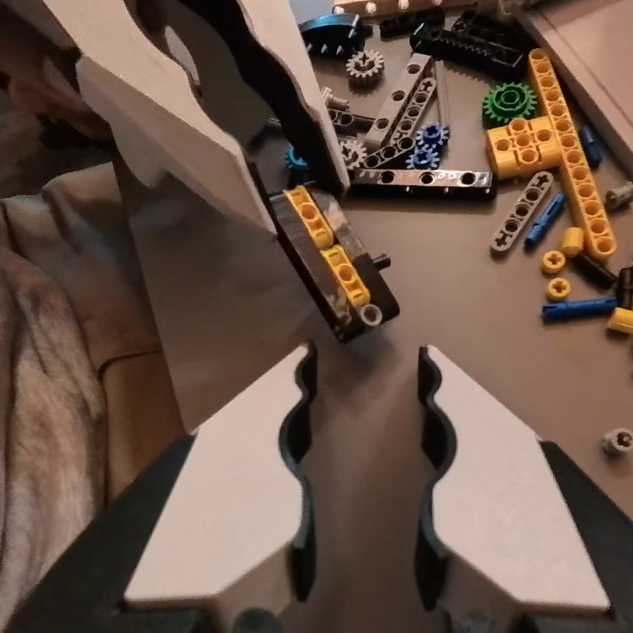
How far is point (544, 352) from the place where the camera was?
14.4 centimetres

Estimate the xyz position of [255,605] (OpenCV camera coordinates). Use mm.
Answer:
(-9, 45, 62)

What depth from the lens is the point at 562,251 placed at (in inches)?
6.11

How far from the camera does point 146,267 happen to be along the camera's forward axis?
0.686 feet

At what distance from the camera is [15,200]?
0.348 metres

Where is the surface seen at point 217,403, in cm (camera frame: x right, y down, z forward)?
(-3.6, 3.6, 17.0)

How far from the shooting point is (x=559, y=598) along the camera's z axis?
0.173 feet

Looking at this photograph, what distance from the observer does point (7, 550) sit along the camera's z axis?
0.148 metres

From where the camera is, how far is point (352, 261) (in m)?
0.151

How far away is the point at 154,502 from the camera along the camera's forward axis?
0.077m

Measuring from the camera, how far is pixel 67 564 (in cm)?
6.7

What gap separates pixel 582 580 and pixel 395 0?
0.852 ft

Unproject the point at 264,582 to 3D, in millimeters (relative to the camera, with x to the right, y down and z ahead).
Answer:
(-8, 41, 63)

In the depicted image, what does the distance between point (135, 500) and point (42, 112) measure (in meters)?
0.189
